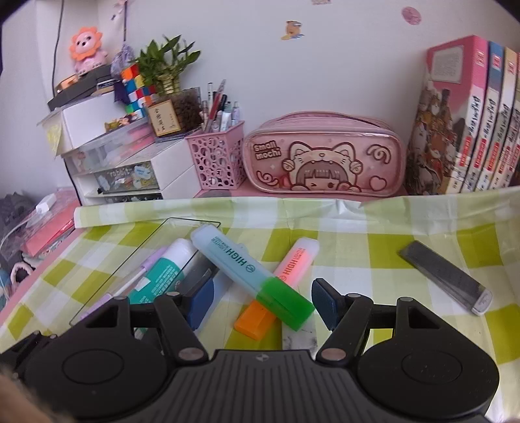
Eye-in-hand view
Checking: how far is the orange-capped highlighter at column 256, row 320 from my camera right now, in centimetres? 17.3 centimetres.
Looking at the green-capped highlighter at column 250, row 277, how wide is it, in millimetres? 22 millimetres.
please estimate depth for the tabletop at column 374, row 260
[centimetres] 22.0 centimetres.
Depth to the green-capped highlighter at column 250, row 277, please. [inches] 6.9 inches.
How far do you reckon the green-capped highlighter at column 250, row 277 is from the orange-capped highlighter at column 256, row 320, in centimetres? 3.4 centimetres.
